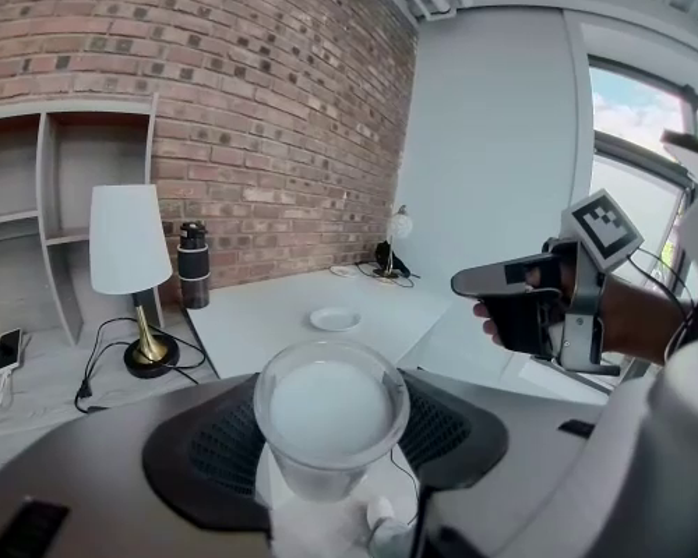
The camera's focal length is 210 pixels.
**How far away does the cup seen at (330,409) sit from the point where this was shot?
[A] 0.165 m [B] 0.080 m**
B

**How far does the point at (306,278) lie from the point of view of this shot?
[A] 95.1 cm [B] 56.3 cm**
A

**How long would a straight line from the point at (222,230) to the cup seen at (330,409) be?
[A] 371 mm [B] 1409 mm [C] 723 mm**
C

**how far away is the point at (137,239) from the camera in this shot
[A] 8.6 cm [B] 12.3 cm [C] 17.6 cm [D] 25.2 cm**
D

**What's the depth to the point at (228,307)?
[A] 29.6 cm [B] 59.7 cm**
B

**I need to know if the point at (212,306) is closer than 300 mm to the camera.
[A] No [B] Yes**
A

